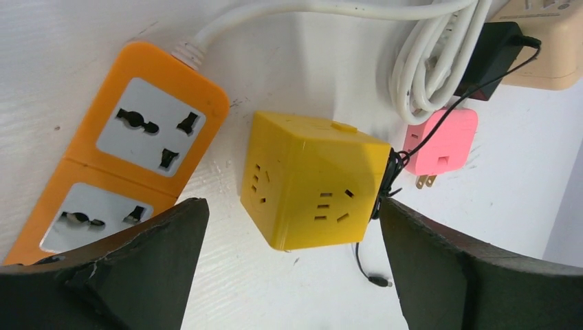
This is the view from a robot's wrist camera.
the yellow cube socket at (313, 183) to the orange power strip at (138, 148) straight line (cm): 7.7
depth reading for the orange power strip at (138, 148) (cm): 12.4
distance camera to the spot at pixel (322, 88) (cm): 19.0
distance from camera to the spot at pixel (561, 238) (cm): 45.1
est. distance the white table at (289, 69) to the spot at pixel (238, 115) (cm): 4.1
the yellow cube socket at (313, 183) vs the white table at (289, 69) nearer: yellow cube socket
